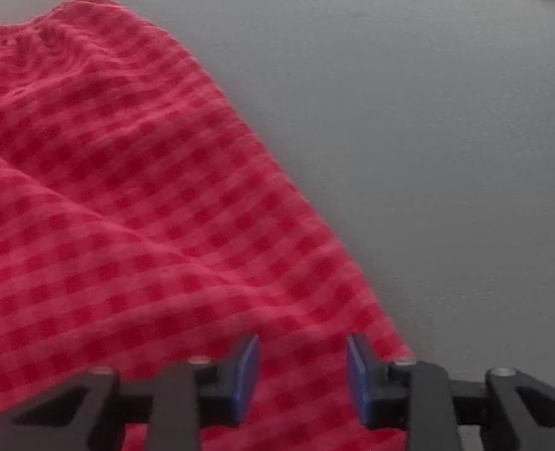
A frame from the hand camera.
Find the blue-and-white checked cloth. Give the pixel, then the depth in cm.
There isn't a blue-and-white checked cloth in this view.
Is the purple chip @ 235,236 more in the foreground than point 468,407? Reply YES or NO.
This image doesn't seem to have a purple chip in it.
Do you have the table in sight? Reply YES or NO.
YES
